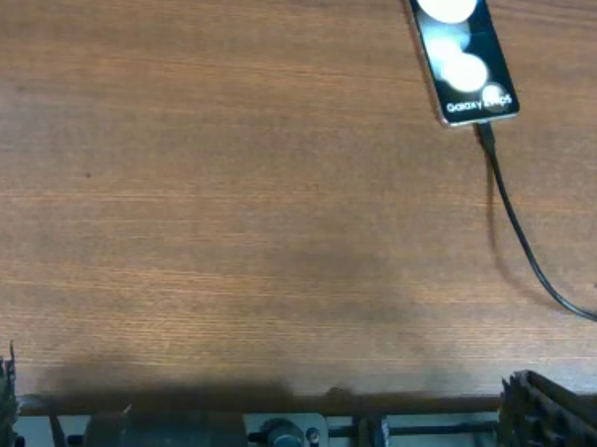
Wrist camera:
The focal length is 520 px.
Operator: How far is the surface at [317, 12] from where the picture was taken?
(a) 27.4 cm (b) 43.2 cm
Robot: b
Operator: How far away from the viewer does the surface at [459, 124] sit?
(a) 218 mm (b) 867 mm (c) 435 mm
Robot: c
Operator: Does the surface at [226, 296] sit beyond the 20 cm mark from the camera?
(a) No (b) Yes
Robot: b
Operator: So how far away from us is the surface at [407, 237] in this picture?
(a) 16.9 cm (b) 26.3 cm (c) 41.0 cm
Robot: c
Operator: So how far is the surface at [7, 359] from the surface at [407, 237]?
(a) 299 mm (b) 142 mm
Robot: a
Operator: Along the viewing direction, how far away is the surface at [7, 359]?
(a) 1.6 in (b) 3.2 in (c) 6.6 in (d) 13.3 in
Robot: d
